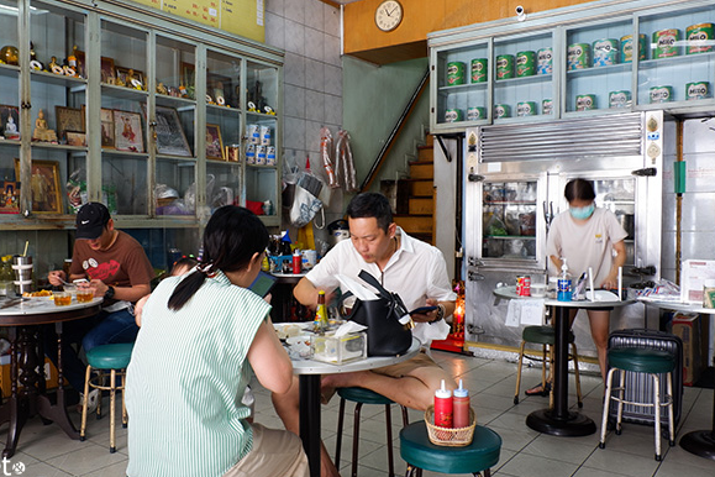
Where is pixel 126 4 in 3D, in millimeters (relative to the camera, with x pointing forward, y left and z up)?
(4941, 1837, 1860)

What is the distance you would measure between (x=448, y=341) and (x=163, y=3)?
173 inches

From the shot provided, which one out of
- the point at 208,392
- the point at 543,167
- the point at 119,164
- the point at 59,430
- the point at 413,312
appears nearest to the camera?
the point at 208,392

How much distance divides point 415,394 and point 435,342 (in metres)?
4.22

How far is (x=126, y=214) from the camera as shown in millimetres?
5046

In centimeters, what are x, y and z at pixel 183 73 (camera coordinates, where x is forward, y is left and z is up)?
(553, 155, 146)

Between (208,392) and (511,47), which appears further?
(511,47)

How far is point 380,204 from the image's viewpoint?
10.1 ft

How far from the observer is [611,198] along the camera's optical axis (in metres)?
5.77

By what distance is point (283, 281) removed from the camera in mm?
5791

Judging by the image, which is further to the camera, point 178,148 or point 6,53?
point 178,148

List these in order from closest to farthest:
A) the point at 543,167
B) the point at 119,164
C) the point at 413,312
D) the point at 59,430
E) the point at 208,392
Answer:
the point at 208,392, the point at 413,312, the point at 59,430, the point at 119,164, the point at 543,167

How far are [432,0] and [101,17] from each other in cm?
363

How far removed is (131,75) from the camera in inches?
201

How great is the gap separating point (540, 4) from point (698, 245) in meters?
2.70

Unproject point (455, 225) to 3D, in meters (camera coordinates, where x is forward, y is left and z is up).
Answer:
(7.23, -1.11, 0.15)

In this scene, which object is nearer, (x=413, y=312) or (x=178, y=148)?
(x=413, y=312)

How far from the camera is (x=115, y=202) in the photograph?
4.97 meters

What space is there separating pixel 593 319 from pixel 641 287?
1.76 feet

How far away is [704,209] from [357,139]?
3.83 metres

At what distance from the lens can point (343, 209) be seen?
297 inches

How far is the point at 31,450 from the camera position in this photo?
146 inches

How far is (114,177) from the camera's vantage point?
4973 millimetres
